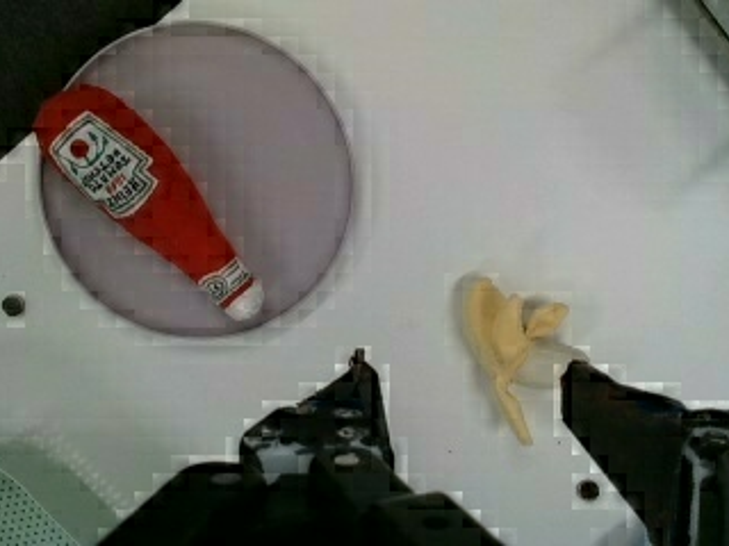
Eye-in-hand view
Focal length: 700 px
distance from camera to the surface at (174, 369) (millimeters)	572
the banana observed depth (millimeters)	558
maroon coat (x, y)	Maroon coat not found
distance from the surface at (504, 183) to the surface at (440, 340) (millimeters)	139
